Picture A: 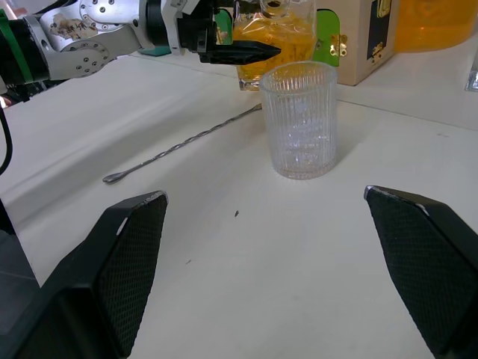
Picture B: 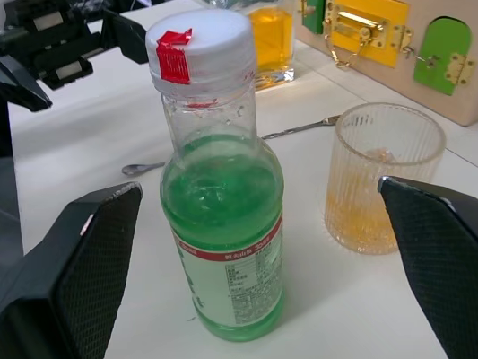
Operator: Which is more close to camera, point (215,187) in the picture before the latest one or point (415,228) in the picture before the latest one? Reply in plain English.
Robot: Point (415,228) in the picture before the latest one, by the look of it.
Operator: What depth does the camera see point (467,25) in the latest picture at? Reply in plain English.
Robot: Somewhere near 322 mm.
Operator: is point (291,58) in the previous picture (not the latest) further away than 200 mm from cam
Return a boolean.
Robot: True
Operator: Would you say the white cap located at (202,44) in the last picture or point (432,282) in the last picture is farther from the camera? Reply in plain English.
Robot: That would be the white cap located at (202,44) in the last picture.
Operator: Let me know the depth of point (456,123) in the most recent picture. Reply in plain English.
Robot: About 372 mm from the camera.
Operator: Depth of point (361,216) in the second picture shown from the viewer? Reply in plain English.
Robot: 249 mm or so.
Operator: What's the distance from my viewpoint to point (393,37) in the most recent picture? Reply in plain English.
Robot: 390 mm or so.
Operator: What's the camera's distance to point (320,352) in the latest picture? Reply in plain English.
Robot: Estimated at 226 mm.
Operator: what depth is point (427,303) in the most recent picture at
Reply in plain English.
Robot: 84 mm from the camera.
